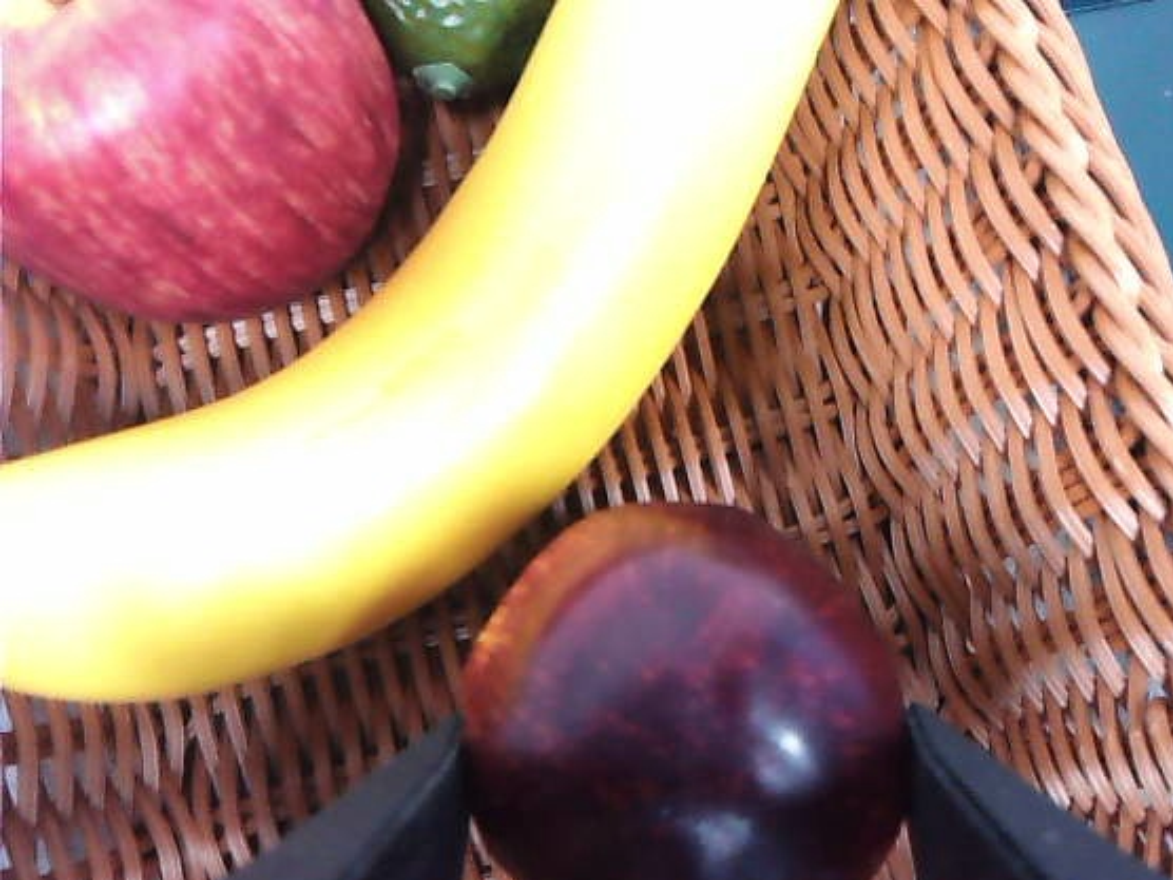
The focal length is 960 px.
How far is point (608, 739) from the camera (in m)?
0.101
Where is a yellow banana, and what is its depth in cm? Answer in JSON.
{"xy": [422, 423], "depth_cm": 13.6}
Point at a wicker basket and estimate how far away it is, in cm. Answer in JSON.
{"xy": [1011, 423], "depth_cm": 14.9}
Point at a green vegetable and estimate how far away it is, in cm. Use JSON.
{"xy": [454, 41], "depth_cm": 15.8}
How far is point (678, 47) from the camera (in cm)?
13.9
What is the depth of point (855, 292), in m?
0.178
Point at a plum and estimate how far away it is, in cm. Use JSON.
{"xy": [688, 729], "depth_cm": 10.0}
